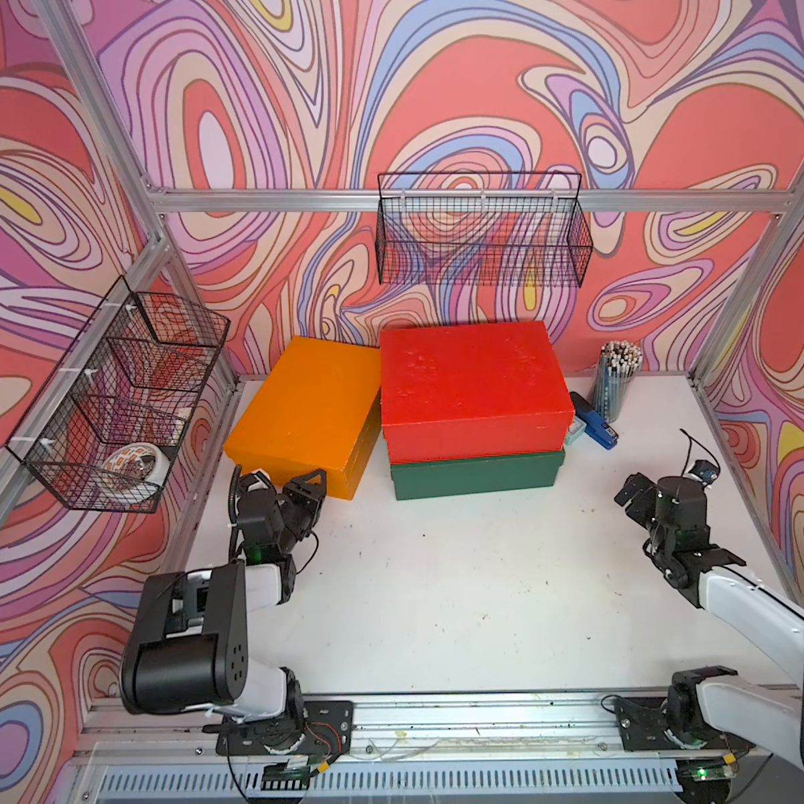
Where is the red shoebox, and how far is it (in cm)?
(445, 389), 88.7 cm
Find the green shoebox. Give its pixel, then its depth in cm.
(541, 470), 94.3 cm
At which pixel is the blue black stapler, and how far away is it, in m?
(593, 423), 1.093 m
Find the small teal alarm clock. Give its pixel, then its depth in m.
(577, 427), 1.093 m
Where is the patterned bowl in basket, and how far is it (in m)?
(130, 475), 0.711 m
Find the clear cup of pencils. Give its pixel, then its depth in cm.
(620, 360), 100.7 cm
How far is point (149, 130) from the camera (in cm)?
82.7
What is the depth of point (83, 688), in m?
0.755
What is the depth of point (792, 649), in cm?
47.8
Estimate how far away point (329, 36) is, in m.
0.745
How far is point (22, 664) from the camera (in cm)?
64.5
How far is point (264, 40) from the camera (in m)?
0.748
